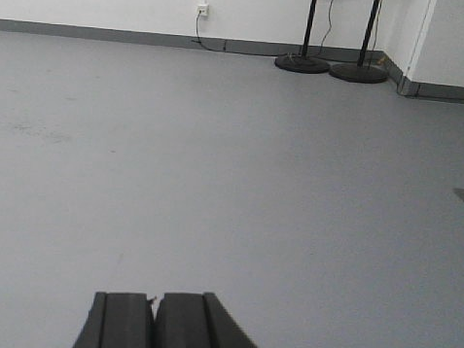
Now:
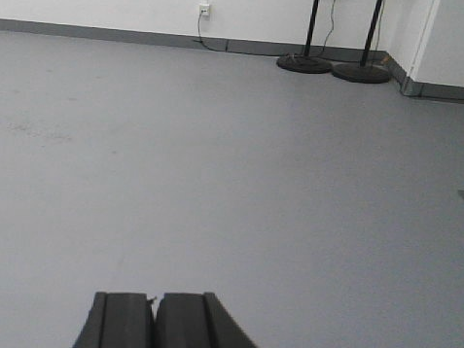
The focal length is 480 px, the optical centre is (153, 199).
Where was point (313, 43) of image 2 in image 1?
[311, 43]
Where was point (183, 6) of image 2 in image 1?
[181, 6]
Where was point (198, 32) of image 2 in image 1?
[197, 32]
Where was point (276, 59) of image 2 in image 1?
[274, 59]
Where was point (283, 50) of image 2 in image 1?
[281, 50]
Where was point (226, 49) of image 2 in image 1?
[224, 49]
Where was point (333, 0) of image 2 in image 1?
[330, 0]
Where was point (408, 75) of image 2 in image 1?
[404, 75]
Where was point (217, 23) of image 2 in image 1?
[215, 24]
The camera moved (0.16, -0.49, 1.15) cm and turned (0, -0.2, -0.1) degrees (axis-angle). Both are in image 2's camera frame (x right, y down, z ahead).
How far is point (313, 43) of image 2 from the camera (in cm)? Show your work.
In image 1: (311, 43)
Lens distortion: small
Without the rotation = (311, 43) rotated by (0, 0.2, 0.1) degrees = (313, 43)
Disparity in x = 313 - 313 = 0 px, too small to triangulate
Depth ≈ 365.5 cm
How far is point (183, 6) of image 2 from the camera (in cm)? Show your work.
In image 1: (181, 6)
Lens distortion: small
Without the rotation = (181, 6) rotated by (0, 0.2, 0.1) degrees = (183, 6)
Disparity in x = 183 - 183 = 0 px, too small to triangulate
Depth ≈ 376.2 cm
